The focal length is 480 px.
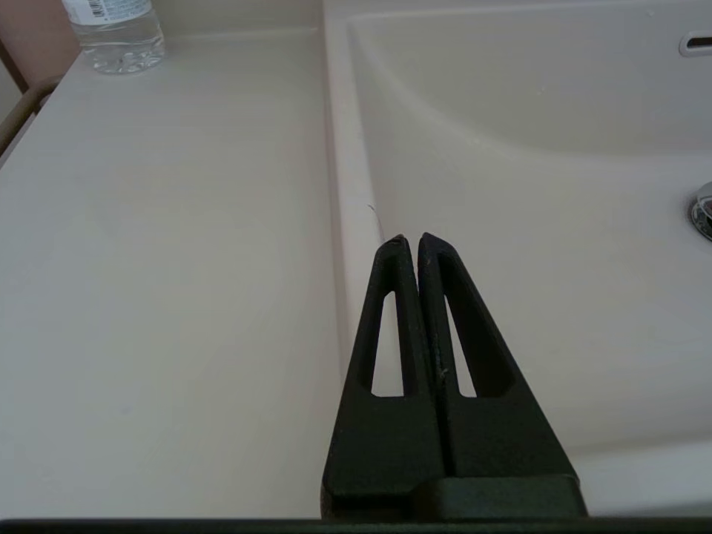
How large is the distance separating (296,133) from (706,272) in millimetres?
310

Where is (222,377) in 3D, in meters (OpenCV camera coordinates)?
(-0.061, 0.050, 0.219)

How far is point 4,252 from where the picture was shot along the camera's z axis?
0.281 meters

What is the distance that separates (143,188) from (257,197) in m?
0.077

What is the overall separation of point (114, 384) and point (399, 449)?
0.189 meters

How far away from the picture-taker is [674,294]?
0.324 meters

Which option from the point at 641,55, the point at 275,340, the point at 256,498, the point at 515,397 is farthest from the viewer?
the point at 641,55

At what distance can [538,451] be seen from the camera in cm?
7.1

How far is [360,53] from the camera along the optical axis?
34.8cm

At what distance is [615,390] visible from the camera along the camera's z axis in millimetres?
276

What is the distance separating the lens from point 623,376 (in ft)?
0.924

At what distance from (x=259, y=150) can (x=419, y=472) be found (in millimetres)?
295

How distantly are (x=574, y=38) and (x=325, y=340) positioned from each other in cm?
30.1

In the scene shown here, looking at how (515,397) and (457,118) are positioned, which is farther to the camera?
(457,118)

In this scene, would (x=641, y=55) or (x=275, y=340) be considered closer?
(x=275, y=340)

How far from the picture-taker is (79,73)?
16.71 inches

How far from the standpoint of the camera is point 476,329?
0.102 metres

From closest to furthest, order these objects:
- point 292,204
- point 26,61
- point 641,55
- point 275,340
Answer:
point 275,340 < point 292,204 < point 641,55 < point 26,61

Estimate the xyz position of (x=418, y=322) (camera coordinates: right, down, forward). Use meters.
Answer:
(0.013, 0.012, 0.102)

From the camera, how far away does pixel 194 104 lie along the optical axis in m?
0.379

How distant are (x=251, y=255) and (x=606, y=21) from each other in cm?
31.2

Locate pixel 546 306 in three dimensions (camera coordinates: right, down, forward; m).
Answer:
(0.126, 0.027, 0.314)

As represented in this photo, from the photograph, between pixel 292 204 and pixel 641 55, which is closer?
pixel 292 204
